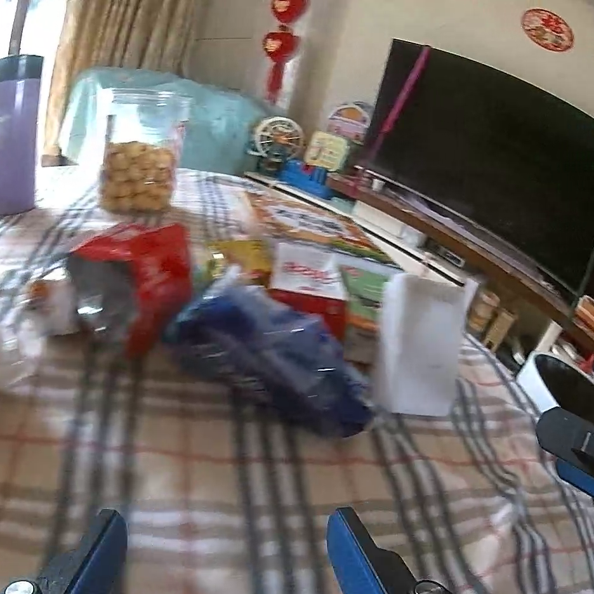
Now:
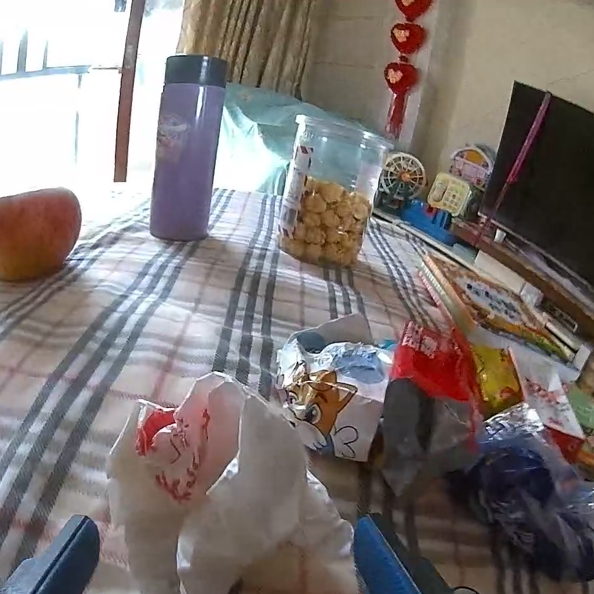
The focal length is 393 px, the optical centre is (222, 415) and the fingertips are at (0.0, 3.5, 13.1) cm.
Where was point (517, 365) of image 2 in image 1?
[283, 254]
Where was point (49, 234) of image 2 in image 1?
out of view
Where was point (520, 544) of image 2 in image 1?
[251, 393]
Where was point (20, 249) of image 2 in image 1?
out of view
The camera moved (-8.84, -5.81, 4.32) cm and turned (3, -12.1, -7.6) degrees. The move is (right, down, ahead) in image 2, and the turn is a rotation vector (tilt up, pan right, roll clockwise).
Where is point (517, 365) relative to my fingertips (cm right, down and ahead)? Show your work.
Same point in image 1: (283, 254)
Lens distortion: too large to triangulate
Depth ≈ 20.7 cm
Right of the camera ≈ 19.8 cm
Down from the camera ≈ -3.3 cm
Offset = (right, down, depth) - fingertips = (19.8, -3.3, 20.7) - (0.0, 3.5, 13.1) = (19.8, -6.8, 7.6) cm
Would the fingertips close on that exact spot? no
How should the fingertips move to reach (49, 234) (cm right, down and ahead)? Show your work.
Same point in image 1: out of view, so can't triangulate
Depth ≈ 26.9 cm
Right of the camera ≈ -13.9 cm
Down from the camera ≈ -14.5 cm
Offset = (right, down, depth) - fingertips = (-13.9, -14.5, 26.9) - (0.0, 3.5, 13.1) = (-13.9, -18.0, 13.8) cm
Would the fingertips close on that exact spot? no
